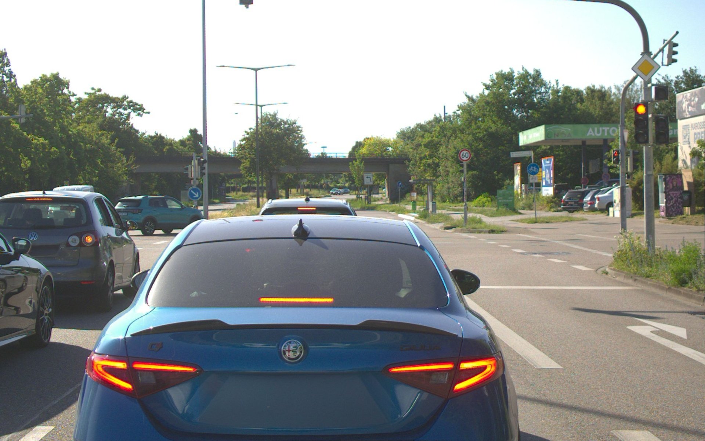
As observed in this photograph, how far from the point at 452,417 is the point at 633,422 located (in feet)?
14.2

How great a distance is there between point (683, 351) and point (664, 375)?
6.22ft

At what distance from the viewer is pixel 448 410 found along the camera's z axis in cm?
466

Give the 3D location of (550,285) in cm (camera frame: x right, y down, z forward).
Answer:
(345, 118, 2162)

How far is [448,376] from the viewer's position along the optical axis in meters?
4.69

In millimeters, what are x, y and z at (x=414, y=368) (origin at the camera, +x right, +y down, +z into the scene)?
(236, 553, 4602)

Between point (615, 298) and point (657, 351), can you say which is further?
point (615, 298)

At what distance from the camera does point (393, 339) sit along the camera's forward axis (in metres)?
4.56

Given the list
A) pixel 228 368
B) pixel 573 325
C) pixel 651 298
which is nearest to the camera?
pixel 228 368

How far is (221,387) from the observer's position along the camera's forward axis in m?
4.61

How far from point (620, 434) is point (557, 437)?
1.43ft

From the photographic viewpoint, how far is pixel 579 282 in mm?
22446

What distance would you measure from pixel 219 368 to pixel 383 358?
0.60m

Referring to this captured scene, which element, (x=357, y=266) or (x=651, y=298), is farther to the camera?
(x=651, y=298)

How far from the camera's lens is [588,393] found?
32.7 feet

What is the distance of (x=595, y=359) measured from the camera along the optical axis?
11994 millimetres

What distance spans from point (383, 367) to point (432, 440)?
319 mm

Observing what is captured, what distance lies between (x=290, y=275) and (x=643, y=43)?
2138cm

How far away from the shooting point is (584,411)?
356 inches

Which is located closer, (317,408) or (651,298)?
(317,408)

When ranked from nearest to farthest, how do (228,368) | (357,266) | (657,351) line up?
(228,368) < (357,266) < (657,351)

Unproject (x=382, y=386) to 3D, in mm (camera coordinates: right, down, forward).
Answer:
(120, 622, 4621)

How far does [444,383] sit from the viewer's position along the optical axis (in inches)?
183
